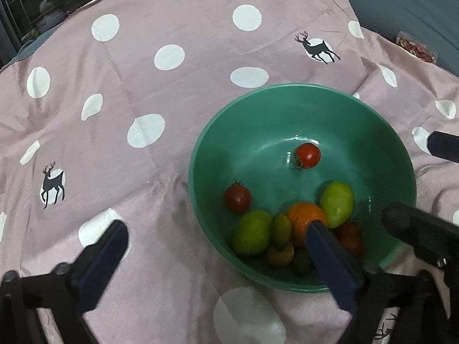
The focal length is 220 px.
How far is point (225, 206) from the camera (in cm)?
22.5
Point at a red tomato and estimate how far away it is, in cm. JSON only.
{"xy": [237, 195], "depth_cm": 22.0}
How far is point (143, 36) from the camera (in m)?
0.413
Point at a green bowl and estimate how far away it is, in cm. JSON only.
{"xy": [249, 142], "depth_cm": 25.3}
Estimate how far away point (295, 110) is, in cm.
24.1
